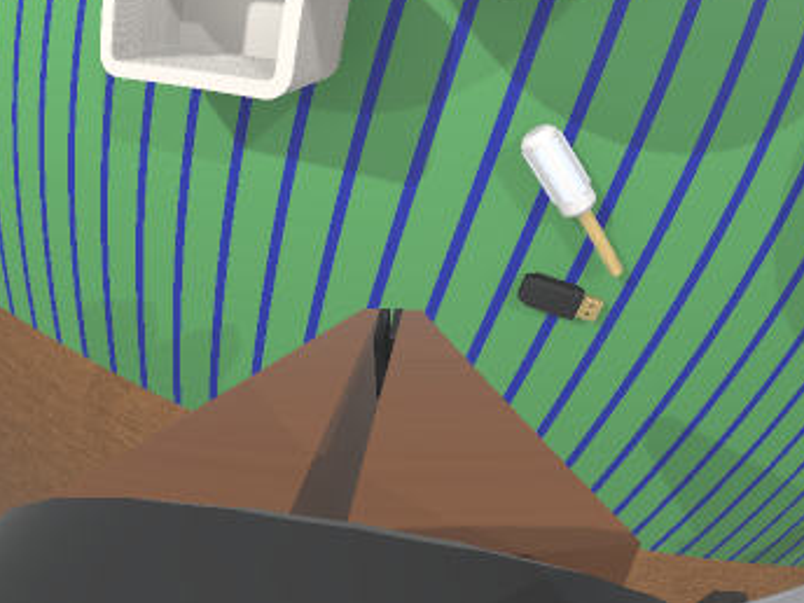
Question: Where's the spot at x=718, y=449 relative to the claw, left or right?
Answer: Right

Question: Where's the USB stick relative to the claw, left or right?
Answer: Right

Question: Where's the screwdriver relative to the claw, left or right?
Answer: Right

